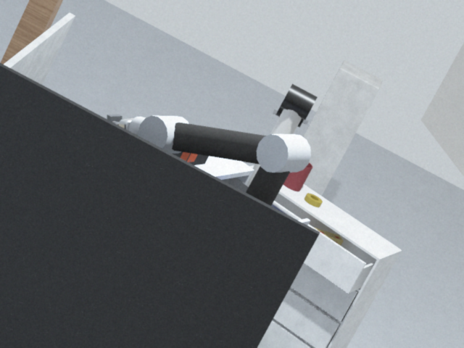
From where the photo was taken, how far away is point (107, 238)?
15.416ft

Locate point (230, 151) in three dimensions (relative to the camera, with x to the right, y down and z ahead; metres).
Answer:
(-0.005, -0.056, 4.713)

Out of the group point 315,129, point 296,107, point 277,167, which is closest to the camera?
point 277,167

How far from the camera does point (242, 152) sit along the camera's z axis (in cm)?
470.0

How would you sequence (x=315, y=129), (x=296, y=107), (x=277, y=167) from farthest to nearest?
(x=315, y=129) > (x=296, y=107) > (x=277, y=167)

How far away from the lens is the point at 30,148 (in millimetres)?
4666

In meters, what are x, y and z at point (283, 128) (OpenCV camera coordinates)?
(0.151, -0.132, 5.383)

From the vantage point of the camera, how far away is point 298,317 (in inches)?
249.69

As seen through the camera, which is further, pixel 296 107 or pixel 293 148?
pixel 296 107

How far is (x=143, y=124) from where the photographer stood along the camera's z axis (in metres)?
4.783

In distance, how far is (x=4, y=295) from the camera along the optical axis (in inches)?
188.56

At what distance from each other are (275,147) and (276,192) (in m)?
0.129

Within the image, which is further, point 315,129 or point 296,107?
point 315,129

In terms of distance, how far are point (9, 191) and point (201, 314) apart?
22.83 inches

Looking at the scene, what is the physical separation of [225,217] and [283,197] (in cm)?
183.4

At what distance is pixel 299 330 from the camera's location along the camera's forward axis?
249.81 inches

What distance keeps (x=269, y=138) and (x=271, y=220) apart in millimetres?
211

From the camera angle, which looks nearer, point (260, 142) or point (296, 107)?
point (260, 142)

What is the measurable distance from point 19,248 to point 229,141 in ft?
1.989

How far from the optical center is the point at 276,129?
539.5cm

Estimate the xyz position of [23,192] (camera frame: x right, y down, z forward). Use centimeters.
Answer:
(-53.0, 4.7, 470.1)

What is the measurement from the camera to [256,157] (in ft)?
15.390

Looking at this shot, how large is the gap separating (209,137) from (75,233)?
42.1 cm
